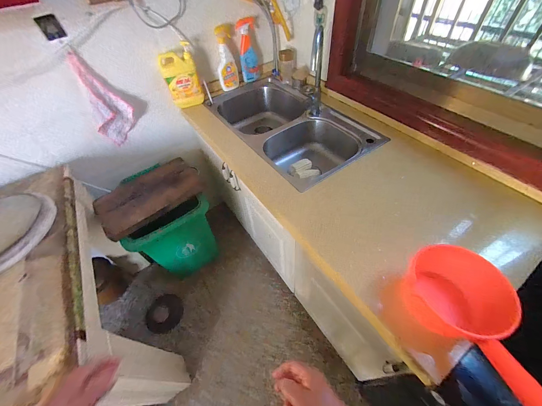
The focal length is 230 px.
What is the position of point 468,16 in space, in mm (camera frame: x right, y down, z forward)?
(951, -899, 1108)

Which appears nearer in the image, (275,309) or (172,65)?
(172,65)

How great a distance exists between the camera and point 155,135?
1.170m

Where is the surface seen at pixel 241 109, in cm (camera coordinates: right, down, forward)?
(-15.3, -48.2, 118.8)

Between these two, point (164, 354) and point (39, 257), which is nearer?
point (39, 257)

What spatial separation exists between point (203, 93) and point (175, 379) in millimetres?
1364

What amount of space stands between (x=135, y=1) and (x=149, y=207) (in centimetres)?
79.1

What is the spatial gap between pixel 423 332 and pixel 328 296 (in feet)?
1.119

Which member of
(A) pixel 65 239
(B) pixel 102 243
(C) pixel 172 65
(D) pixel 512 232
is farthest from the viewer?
(B) pixel 102 243

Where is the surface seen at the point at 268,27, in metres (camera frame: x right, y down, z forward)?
(-0.010, -0.844, 1.109)

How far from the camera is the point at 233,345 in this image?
1192 millimetres

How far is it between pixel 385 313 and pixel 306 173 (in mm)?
578

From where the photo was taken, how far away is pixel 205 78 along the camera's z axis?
1120 millimetres

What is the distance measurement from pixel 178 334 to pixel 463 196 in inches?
55.34

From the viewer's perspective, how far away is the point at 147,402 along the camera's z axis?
1036mm

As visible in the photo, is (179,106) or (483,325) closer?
(483,325)

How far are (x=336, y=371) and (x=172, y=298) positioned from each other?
36.50 inches

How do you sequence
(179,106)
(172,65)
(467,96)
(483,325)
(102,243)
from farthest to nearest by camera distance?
(102,243) → (179,106) → (172,65) → (467,96) → (483,325)

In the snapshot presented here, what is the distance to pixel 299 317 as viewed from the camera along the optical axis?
1.206m

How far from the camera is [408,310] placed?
1.583ft

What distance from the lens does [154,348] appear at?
1.132 meters

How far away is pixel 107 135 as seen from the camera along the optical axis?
1044 millimetres

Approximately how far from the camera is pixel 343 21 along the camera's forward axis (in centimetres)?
87.6
